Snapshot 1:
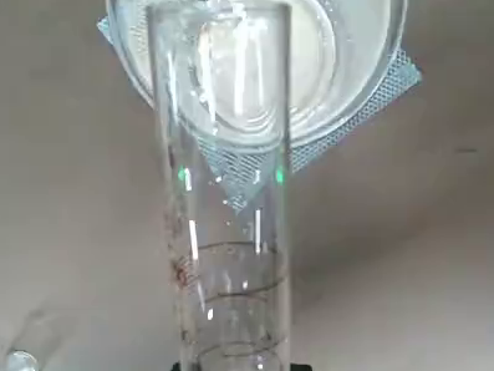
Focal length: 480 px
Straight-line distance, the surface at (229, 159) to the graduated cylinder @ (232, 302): 0.038 metres.
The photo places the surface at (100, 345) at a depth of 0.423 metres.
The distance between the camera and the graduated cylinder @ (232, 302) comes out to 0.129 metres.
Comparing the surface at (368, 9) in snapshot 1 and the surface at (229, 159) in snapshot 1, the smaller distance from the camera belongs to the surface at (229, 159) in snapshot 1.
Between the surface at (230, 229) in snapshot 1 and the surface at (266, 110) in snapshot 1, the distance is 0.032 metres.
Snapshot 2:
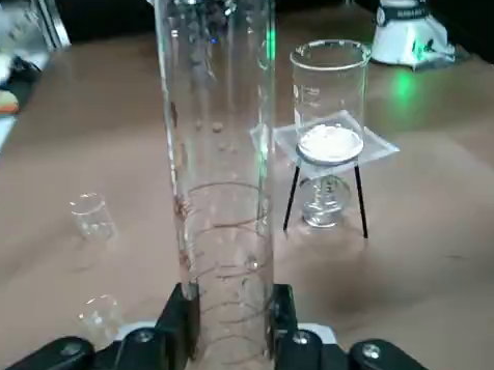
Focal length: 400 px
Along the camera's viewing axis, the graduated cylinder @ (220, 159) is 0.119 metres out.
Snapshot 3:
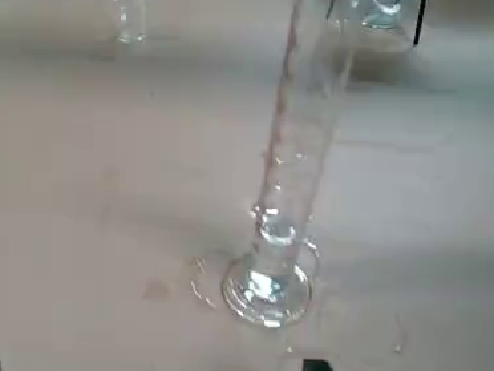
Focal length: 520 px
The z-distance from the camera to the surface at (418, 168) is 0.472 metres.
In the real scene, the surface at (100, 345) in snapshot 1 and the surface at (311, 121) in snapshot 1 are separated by 0.287 metres, point to point.
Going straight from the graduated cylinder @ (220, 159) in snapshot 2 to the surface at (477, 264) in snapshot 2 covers 0.493 metres.
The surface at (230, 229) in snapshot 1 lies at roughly 0.125 metres from the camera.
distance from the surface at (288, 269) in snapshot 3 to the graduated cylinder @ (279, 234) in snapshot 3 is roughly 0.036 metres
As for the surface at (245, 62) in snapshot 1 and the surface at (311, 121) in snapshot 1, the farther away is the surface at (311, 121) in snapshot 1.
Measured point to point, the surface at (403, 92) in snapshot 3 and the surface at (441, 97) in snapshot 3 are 0.039 metres apart.
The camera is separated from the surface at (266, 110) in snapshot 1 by 0.120 metres.
